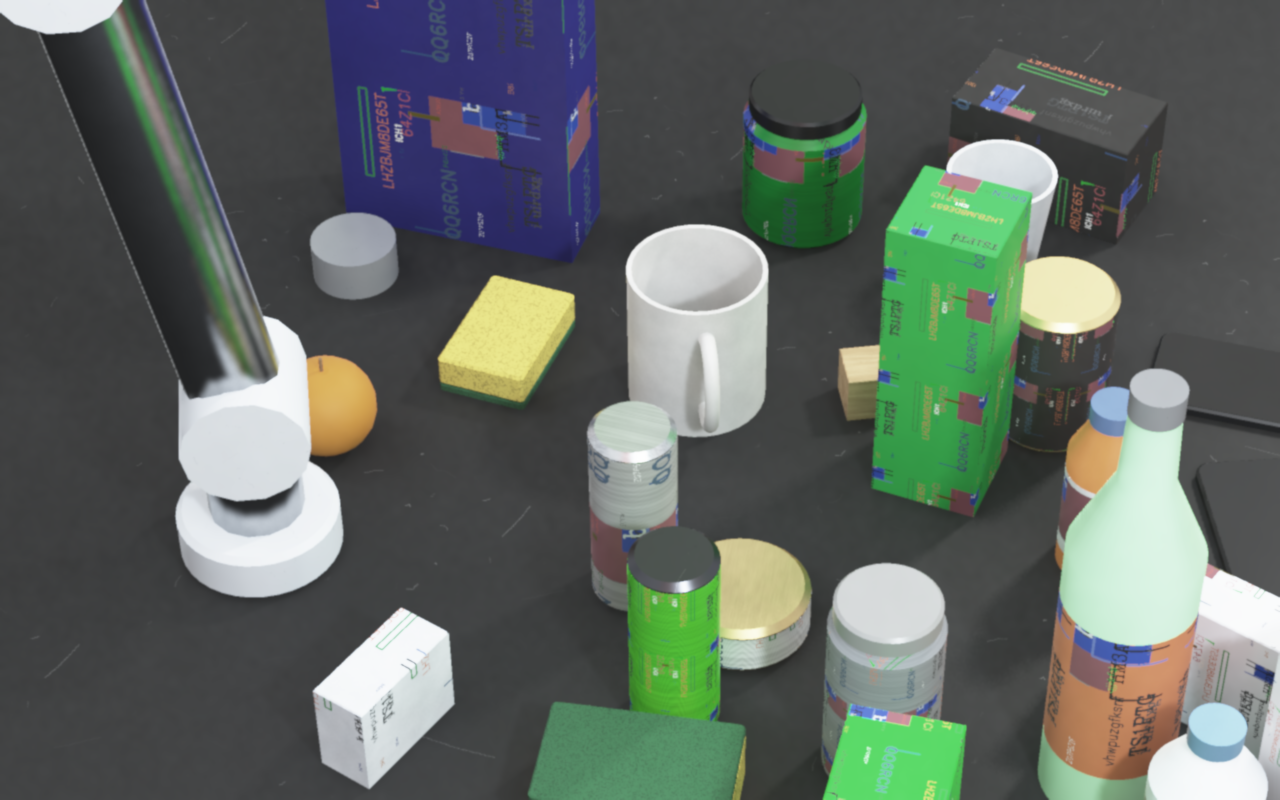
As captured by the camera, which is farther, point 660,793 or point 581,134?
point 581,134

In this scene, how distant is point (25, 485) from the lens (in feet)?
6.170

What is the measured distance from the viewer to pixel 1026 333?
72.10 inches

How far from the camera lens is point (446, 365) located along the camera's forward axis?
6.320ft

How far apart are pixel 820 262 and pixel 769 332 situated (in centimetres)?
8.4

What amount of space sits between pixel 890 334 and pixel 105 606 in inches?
20.16

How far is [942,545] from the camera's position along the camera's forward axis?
1.830 meters

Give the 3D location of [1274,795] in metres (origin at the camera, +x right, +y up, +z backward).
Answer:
(0.343, -0.214, -1.574)

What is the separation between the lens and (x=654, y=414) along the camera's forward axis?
67.92 inches

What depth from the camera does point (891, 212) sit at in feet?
6.827

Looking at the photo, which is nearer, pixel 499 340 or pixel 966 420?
pixel 966 420

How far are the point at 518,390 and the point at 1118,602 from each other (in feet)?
1.687

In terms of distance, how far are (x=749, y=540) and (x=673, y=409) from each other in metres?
0.143

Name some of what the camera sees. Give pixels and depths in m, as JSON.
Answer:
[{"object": "can", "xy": [761, 604], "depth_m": 1.745}]

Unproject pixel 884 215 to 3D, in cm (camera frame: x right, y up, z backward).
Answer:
(17.5, 13.2, -207.8)

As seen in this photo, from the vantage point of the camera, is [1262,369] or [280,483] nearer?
[280,483]

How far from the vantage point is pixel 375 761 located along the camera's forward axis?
168.0cm

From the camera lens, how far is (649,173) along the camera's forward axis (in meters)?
2.118
